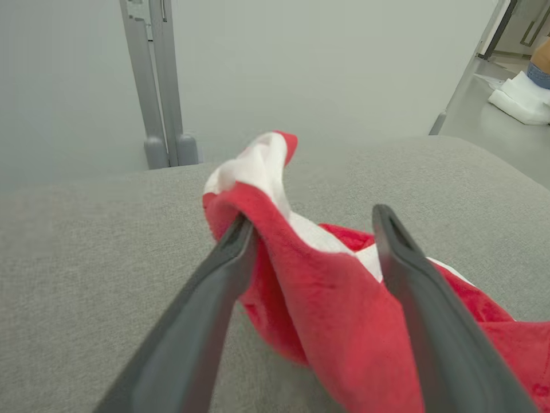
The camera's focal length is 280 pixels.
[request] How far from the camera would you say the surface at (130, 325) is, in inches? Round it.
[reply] about 8 inches
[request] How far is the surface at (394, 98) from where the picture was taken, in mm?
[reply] about 843 millimetres
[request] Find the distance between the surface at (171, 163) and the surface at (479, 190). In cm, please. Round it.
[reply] about 64 centimetres
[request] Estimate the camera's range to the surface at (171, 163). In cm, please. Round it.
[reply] about 69 centimetres
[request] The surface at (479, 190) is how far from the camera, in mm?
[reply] about 392 millimetres
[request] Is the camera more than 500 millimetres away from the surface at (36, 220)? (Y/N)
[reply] N
